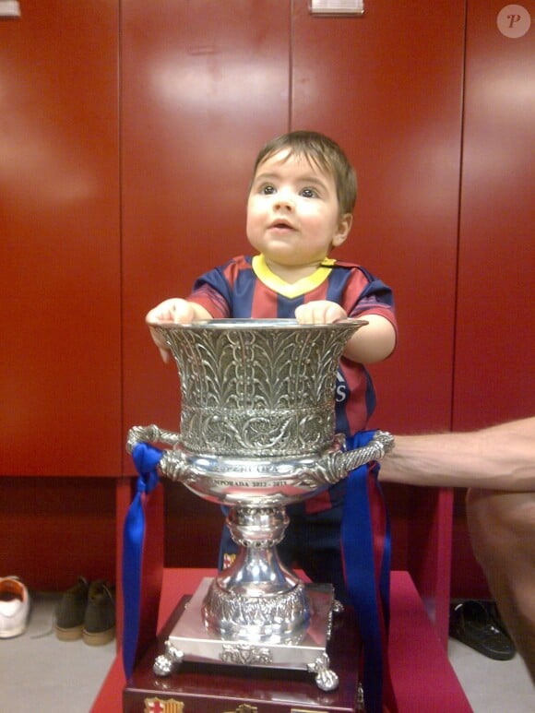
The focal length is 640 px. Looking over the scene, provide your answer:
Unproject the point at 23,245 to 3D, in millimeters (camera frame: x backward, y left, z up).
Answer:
(-1759, 672, 305)

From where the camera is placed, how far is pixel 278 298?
3.23 ft

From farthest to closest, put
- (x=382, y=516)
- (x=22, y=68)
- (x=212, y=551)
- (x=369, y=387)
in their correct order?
1. (x=212, y=551)
2. (x=22, y=68)
3. (x=369, y=387)
4. (x=382, y=516)

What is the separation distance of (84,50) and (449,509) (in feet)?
5.24

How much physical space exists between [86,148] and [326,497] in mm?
1211

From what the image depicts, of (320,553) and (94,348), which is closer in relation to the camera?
(320,553)

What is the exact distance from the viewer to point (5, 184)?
5.73 ft

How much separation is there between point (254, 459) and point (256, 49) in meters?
1.35

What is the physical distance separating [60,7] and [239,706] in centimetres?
172

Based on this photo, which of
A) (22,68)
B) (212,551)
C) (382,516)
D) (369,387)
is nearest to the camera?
(382,516)

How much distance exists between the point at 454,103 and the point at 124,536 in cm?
145

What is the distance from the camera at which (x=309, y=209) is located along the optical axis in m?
0.92

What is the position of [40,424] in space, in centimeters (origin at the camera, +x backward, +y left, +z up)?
(-180, 64, -19)

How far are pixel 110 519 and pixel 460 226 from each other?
1.44 m

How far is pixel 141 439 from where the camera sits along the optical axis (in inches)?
32.9

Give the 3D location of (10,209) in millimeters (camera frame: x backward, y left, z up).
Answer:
(-1751, 704, 402)

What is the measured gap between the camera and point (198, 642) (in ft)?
2.53

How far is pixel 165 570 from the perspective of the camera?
1333 millimetres

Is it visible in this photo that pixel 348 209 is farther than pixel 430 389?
No

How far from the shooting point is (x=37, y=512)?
83.8 inches

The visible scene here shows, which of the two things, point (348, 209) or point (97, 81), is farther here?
point (97, 81)

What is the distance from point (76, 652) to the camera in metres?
1.80

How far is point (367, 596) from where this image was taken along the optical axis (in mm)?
798
